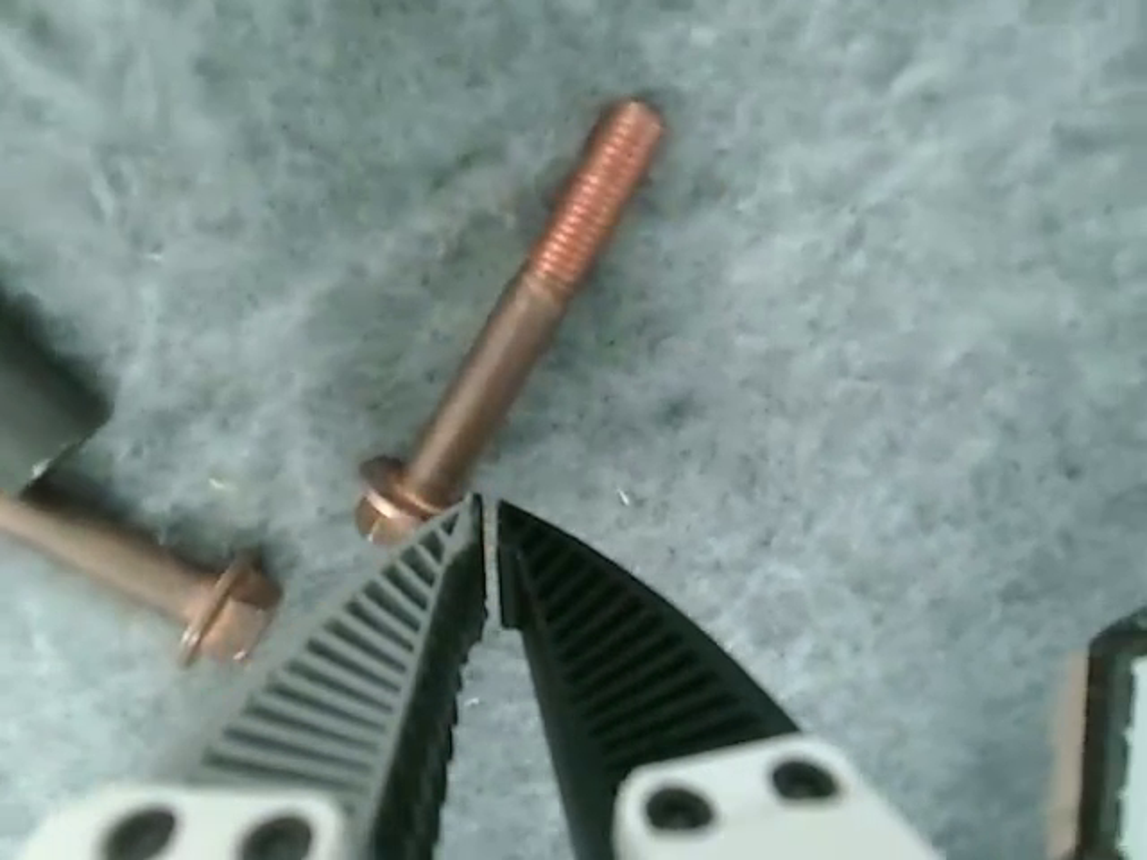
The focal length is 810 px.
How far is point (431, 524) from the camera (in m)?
0.12
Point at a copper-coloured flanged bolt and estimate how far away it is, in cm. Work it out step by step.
Pixel: (413, 491)
Edge pixels: (371, 539), (660, 118)
Span in the image = sqrt((660 - 371)**2 + (539 - 118)**2) = 511 px
Physical span ~ 8.0 cm
Distance = focal length * physical span / span in the image = 810 * 8.0 / 511 = 12.7 cm
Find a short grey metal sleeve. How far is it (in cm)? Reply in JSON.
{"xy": [49, 412], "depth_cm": 12.7}
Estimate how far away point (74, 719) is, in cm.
15.5
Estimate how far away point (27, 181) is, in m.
0.12
